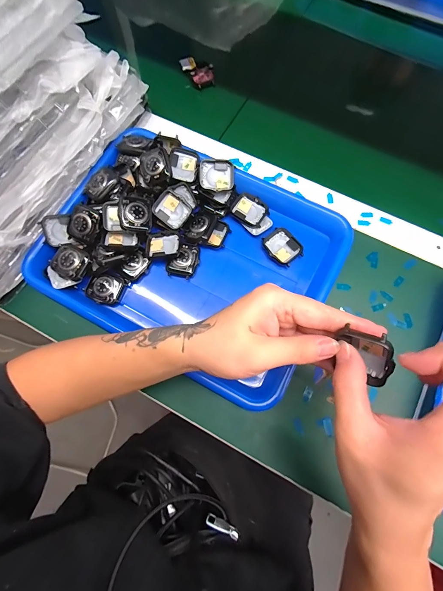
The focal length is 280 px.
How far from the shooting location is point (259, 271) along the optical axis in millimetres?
355

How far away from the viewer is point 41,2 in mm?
255

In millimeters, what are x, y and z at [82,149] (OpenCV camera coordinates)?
(-166, -174, 337)

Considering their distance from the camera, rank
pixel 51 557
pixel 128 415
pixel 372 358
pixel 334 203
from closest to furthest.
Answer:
pixel 372 358
pixel 51 557
pixel 334 203
pixel 128 415

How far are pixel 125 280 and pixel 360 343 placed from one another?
264 mm

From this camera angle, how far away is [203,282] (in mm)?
356

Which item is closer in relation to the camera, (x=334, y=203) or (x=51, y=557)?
(x=51, y=557)

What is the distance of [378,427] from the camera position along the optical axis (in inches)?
6.78

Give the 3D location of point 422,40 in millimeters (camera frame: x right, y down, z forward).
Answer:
(360, -457, 498)

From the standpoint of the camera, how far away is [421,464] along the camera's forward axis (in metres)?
0.15

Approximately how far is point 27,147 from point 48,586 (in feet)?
1.33

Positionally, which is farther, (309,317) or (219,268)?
(219,268)

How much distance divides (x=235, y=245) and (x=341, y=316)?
7.43 inches

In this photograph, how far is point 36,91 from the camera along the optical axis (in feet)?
0.94

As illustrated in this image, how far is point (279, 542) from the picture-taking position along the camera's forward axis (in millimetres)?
377

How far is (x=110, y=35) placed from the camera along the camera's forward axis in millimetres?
764

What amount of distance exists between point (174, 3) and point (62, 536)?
951 mm

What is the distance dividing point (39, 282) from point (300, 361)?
308 mm

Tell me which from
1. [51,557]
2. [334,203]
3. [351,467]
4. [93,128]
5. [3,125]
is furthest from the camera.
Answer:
[334,203]

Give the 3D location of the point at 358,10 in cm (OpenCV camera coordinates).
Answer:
(24.4, -50.6, 49.3)

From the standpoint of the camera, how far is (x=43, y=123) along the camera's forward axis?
0.31 metres

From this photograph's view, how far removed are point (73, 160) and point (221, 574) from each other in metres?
0.49

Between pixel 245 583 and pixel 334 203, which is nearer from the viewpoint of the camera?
pixel 245 583
